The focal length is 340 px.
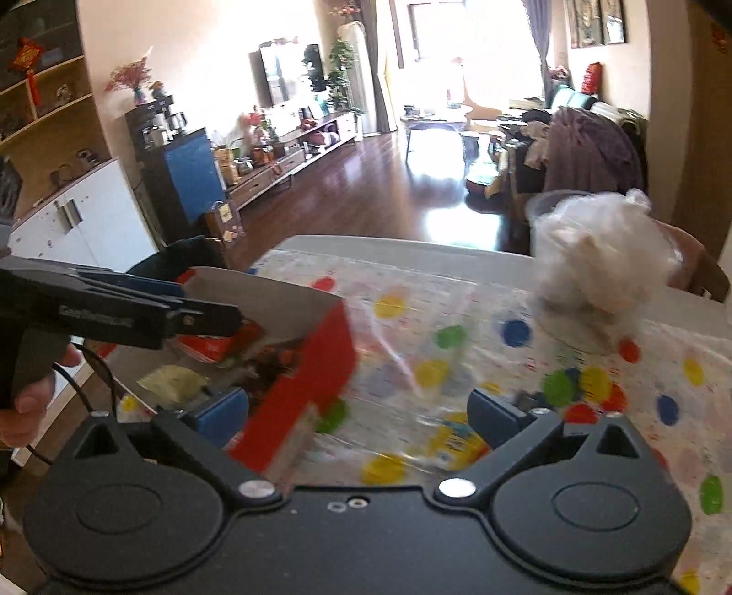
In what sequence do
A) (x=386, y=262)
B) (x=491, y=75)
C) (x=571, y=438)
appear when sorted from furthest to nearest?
(x=491, y=75) → (x=386, y=262) → (x=571, y=438)

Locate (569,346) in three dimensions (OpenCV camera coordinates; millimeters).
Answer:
(284, 46, 395)

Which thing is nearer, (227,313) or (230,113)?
(227,313)

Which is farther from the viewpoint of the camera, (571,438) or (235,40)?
(235,40)

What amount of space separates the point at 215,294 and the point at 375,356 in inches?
10.49

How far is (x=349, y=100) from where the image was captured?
13.051 feet

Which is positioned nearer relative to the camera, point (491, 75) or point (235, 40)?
point (235, 40)

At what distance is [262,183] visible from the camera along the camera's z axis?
2.698m

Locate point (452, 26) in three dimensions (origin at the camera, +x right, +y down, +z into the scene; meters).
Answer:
(1.208, -3.668, 3.114)

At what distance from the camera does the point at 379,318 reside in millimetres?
495

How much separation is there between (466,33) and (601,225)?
4.585 metres

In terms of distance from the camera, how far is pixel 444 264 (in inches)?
22.56

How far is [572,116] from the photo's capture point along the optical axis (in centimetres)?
136.8

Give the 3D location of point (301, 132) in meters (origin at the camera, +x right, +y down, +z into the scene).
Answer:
(-0.597, -1.877, 3.180)

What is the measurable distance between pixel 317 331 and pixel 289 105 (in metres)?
3.740

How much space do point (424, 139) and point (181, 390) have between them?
371.5 centimetres

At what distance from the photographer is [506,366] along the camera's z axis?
15.51 inches

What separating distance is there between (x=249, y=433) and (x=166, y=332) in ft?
0.531

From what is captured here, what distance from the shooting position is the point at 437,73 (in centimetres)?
359.7

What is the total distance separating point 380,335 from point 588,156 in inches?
63.40

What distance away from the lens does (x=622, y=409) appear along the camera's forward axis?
0.308 m

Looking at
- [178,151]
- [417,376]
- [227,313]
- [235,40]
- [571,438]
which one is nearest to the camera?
[571,438]

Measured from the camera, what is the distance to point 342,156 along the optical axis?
3847 mm
